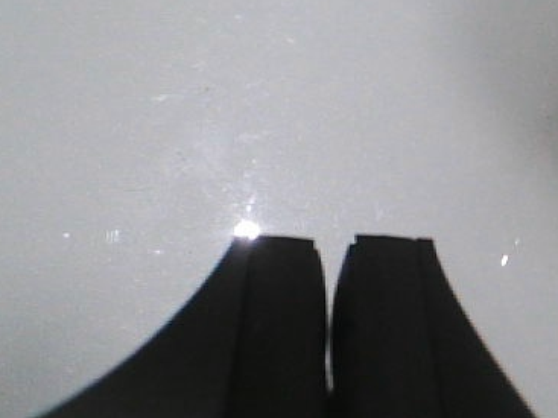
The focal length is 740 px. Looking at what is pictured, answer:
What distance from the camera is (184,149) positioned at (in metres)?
0.37

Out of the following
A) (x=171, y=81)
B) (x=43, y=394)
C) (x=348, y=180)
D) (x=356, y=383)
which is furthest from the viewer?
(x=171, y=81)

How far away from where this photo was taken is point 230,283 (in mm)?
99

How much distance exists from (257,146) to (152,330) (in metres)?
0.10

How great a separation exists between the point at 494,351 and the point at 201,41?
8.85 inches

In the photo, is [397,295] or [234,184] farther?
[234,184]

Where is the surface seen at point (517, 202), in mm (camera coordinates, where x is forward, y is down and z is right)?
(360, -3, 117)

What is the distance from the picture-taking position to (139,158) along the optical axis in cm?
36.7

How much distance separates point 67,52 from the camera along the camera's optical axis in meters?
0.40

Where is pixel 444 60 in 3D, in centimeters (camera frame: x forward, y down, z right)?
(41.2, -8.4, 9.4)

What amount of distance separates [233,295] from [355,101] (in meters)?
0.31

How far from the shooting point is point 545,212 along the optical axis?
358 millimetres

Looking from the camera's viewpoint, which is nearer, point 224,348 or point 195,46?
point 224,348

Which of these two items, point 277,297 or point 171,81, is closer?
point 277,297

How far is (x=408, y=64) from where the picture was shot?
1.341 feet

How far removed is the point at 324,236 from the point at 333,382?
25.7cm

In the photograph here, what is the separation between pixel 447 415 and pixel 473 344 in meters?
0.01

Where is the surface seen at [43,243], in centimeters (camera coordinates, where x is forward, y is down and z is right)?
(34.0, 1.4, -10.3)

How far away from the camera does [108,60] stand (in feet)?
1.32

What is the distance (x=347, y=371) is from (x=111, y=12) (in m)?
0.37

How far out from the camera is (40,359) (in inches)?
12.28

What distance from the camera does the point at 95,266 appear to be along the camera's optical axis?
0.34 m

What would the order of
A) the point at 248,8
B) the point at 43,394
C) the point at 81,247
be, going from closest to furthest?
1. the point at 43,394
2. the point at 81,247
3. the point at 248,8
